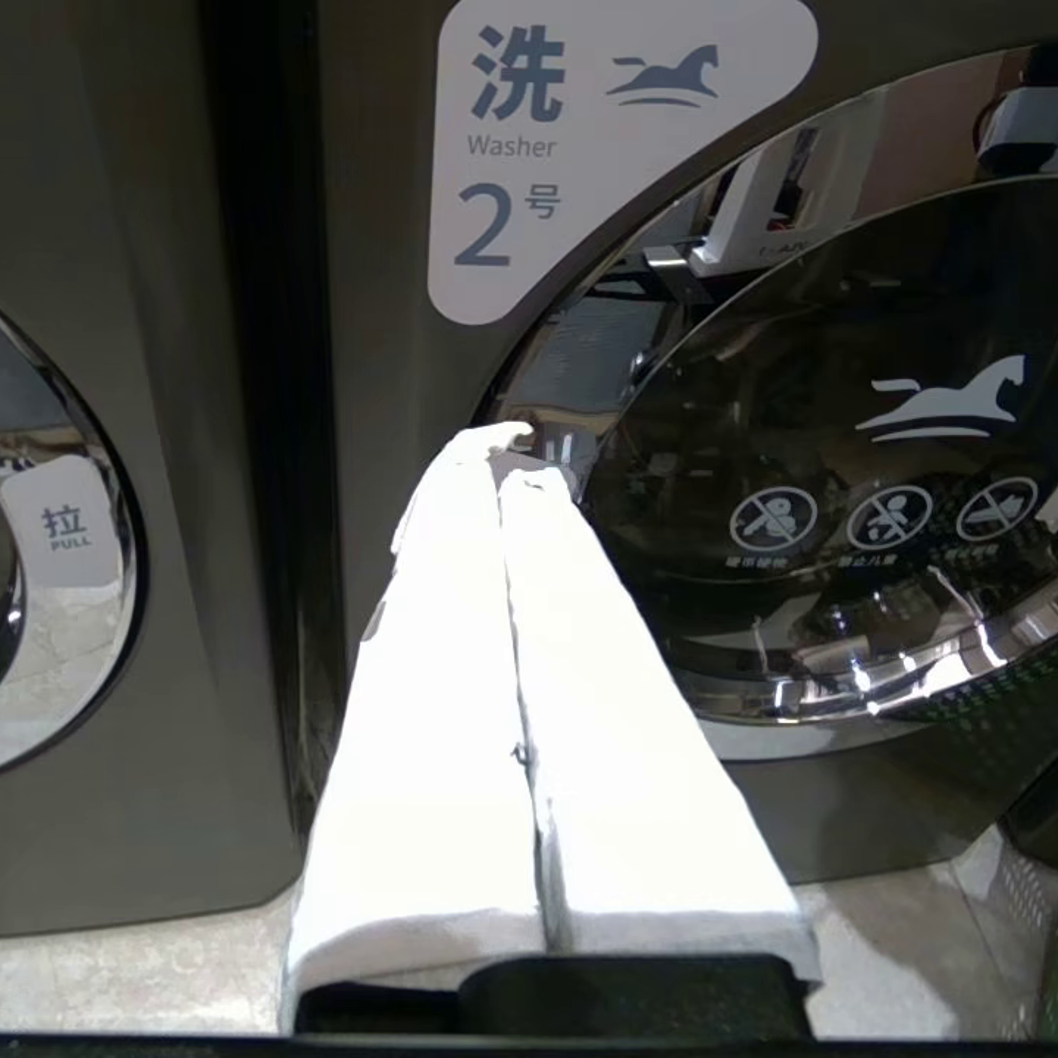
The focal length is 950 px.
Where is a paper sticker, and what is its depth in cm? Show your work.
Location: (58, 501)
Edge pixels: (18, 541), (111, 513)
Span in pixels = sqrt((111 - 18)**2 + (541 - 513)**2) = 97 px
Real span ~ 6.0 cm
Distance = focal length * real span / span in pixels = 950 * 6.0 / 97 = 58.8 cm
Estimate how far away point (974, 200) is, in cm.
45.1
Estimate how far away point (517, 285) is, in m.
0.463
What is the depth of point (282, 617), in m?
0.696
